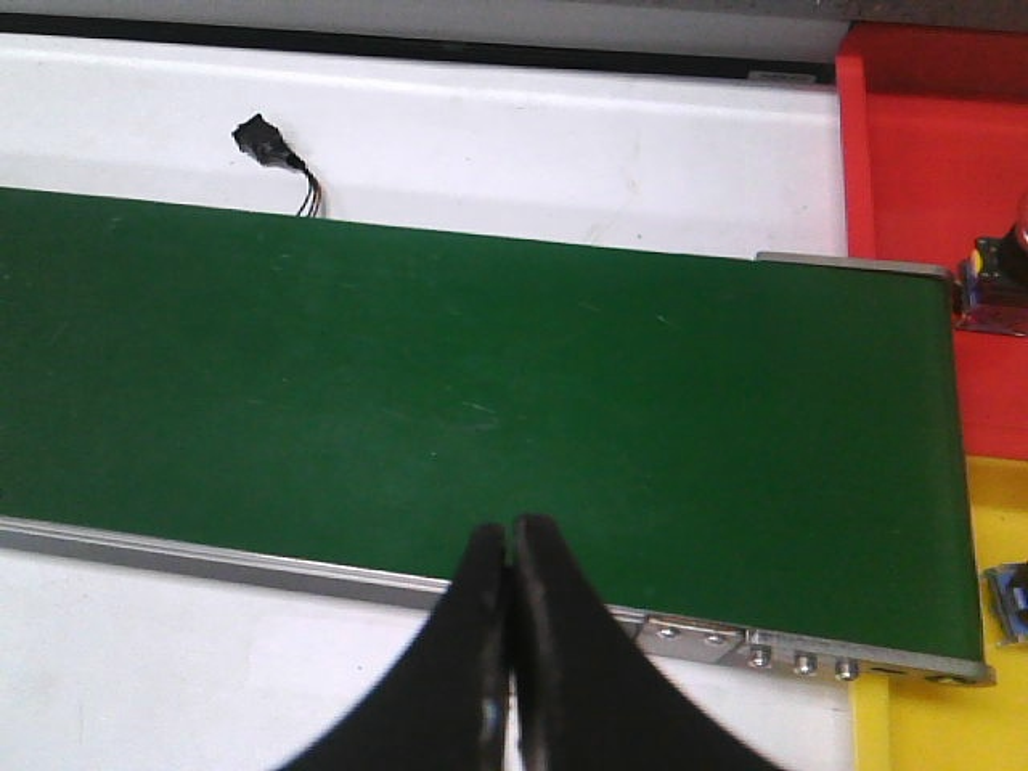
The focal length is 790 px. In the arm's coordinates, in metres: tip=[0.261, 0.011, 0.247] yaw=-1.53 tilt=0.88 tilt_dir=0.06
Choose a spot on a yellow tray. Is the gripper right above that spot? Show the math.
Yellow tray: pixel (911, 726)
Spot straight below the gripper: (544, 718)
Offset right in the image ≈ 0.142 m
Offset up in the image ≈ 0.002 m
Image right, in the arm's axes = (cos(yaw), sin(yaw)) = (cos(-1.53), sin(-1.53)) = (0.041, -0.999)
Image up, in the arm's axes = (-sin(yaw), cos(yaw)) = (0.999, 0.041)
Move = offset right × image right + offset up × image up = 0.142 × (0.041, -0.999) + 0.002 × (0.999, 0.041) = (0.008, -0.142) m
Target = tip + move = (0.261, 0.011) + (0.008, -0.142) = (0.269, -0.131) m
Length of the move = √(0.008² + (-0.142)²) = 0.142 m
Lined up (within 0.02 m)? 0.142 ≥ 0.02, so no
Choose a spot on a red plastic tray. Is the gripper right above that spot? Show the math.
Red plastic tray: pixel (934, 97)
Spot straight below the gripper: (544, 718)
Offset right in the image ≈ 0.230 m
Offset up in the image ≈ 0.323 m
Image right, in the arm's axes = (cos(yaw), sin(yaw)) = (cos(-1.53), sin(-1.53)) = (0.041, -0.999)
Image up, in the arm's axes = (-sin(yaw), cos(yaw)) = (0.999, 0.041)
Move = offset right × image right + offset up × image up = 0.230 × (0.041, -0.999) + 0.323 × (0.999, 0.041) = (0.332, -0.217) m
Target = tip + move = (0.261, 0.011) + (0.332, -0.217) = (0.593, -0.206) m
Length of the move = √(0.332² + (-0.217)²) = 0.397 m
Lined up (within 0.02 m)? 0.397 ≥ 0.02, so no
